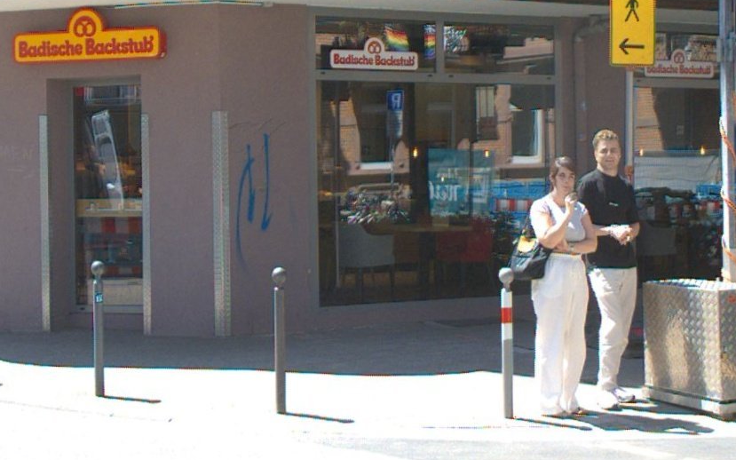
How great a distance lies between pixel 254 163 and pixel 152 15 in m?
1.67

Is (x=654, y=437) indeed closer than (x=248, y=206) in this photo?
Yes

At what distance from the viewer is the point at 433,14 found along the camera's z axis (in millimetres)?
14483

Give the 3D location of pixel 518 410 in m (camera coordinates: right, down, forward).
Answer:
(1.03, 1.18, 9.93)

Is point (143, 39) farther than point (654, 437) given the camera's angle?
Yes

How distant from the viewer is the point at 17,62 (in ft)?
45.9

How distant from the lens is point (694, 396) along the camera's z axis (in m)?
10.0

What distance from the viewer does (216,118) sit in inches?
531

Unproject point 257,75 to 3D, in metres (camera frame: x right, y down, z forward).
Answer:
(-1.05, -1.39, 13.57)

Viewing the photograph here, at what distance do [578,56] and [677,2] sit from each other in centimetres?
121

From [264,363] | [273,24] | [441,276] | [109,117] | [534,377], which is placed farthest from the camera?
[109,117]

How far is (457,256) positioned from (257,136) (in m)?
2.74

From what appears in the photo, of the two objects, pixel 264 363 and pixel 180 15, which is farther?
pixel 180 15

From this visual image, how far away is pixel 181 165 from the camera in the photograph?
532 inches

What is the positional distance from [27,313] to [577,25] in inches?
254

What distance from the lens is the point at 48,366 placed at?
12078 mm

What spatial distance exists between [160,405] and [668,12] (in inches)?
286

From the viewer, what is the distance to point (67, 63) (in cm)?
1374

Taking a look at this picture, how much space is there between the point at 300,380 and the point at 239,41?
379 centimetres

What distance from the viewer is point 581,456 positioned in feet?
27.1

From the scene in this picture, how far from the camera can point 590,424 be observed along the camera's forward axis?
31.0 ft

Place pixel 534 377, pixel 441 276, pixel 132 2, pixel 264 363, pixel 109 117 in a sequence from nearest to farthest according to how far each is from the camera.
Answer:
pixel 534 377 → pixel 264 363 → pixel 132 2 → pixel 441 276 → pixel 109 117

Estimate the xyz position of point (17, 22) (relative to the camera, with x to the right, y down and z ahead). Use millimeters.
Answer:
(-3481, -1962, 14017)
